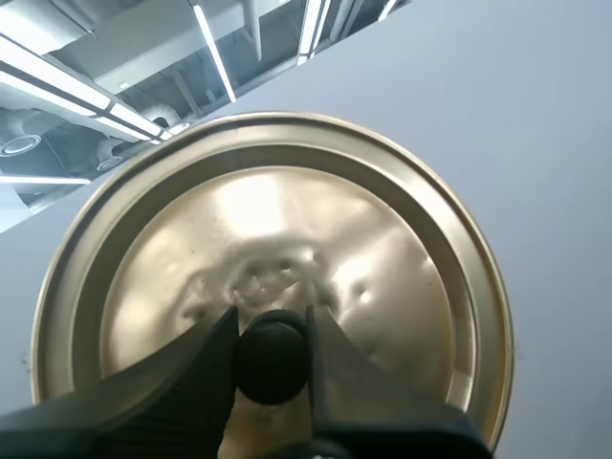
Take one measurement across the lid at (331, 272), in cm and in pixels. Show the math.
Actual span ≈ 16.6 cm
Edge pixels: (62, 246), (503, 290)
Apparent span = √((503 - 62)² + (290 - 246)²) = 443 px
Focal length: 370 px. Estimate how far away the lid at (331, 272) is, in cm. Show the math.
Depth = focal length · actual span / apparent span = 370 · 16.6 / 443 = 13.9 cm
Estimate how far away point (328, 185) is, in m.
0.15
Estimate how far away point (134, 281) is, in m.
0.15
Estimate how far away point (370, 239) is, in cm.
14.7
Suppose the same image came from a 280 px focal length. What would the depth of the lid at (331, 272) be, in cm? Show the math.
Depth = focal length · actual span / apparent span = 280 · 16.6 / 443 = 10.5 cm
